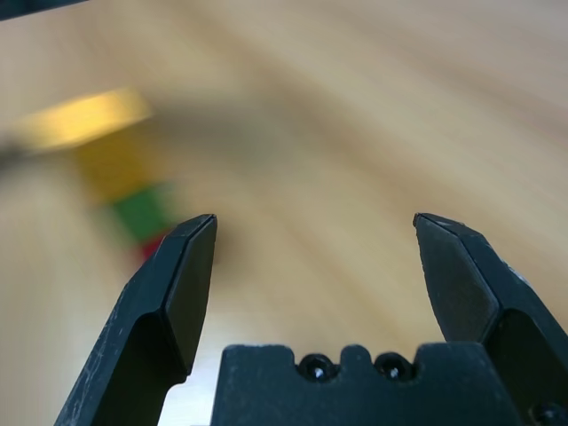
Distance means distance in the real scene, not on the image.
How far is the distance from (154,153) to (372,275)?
0.227m

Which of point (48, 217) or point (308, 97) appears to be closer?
point (48, 217)

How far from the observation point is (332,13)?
51.9 cm

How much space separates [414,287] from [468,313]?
0.143 m

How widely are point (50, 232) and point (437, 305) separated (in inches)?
11.24

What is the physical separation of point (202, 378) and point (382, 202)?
6.94 inches

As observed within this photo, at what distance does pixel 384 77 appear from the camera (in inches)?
15.44

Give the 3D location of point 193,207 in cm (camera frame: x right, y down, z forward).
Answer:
(-6.9, -0.4, 28.3)

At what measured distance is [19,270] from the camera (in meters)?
0.253

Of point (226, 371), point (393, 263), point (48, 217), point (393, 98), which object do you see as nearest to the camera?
point (226, 371)

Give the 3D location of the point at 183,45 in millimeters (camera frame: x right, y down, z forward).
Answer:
(-133, -230, 479)

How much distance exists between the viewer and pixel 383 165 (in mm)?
299

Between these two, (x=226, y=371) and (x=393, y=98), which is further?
(x=393, y=98)

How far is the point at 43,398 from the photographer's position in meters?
0.194

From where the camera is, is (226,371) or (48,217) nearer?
(226,371)

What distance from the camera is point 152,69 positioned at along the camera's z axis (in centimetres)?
43.9

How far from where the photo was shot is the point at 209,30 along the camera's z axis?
50.5cm

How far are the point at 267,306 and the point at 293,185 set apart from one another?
109mm

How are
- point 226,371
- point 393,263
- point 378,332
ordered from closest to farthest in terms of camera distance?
point 226,371, point 378,332, point 393,263

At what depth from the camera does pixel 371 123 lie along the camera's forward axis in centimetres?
33.9

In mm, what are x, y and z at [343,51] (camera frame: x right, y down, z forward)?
(80, -202, 438)

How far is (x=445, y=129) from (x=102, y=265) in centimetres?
31.5

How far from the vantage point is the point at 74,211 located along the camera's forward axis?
0.288m
